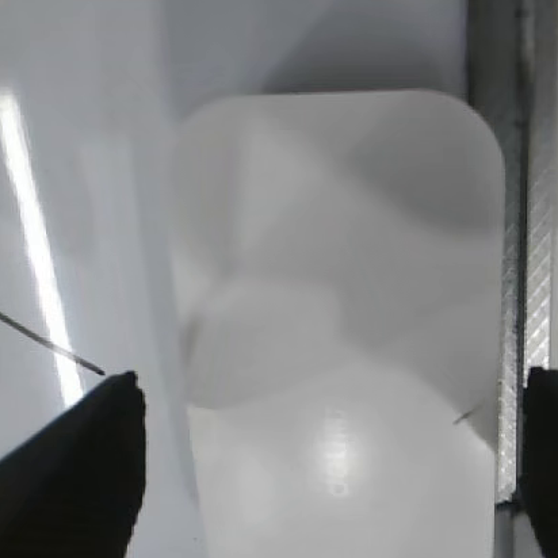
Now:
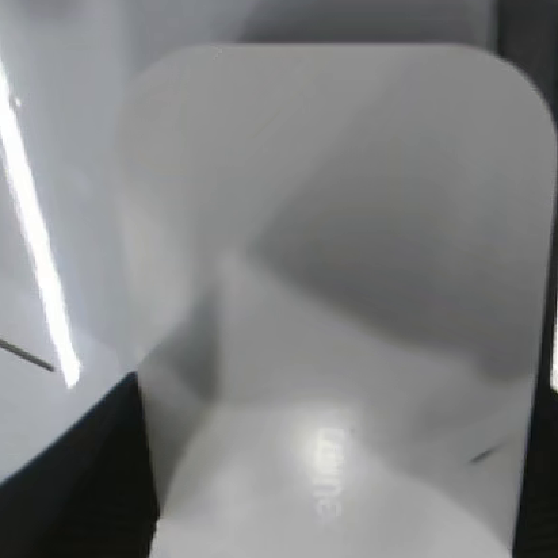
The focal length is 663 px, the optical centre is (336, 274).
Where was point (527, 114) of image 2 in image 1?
[485, 138]
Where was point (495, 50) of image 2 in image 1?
[462, 97]
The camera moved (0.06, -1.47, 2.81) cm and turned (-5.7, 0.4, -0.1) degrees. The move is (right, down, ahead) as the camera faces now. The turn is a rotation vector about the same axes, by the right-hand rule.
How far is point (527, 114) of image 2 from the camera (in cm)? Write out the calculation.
In image 1: (485, 138)
Lens distortion: small
Without the rotation = (485, 138) rotated by (5.7, -0.4, 0.1) degrees = (484, 68)
Shift in y = 68 - 114 = -46 px
Pixels from centre = 68 - 274 = -206 px
Depth = (focal length * move down - pixels from centre * move ahead) / shift = (663 * (-1.47) - (-206) * 2.81) / (-46) = (-974.61 - (-578.86)) / (-46) = -395.75 / (-46) = 8.6 cm
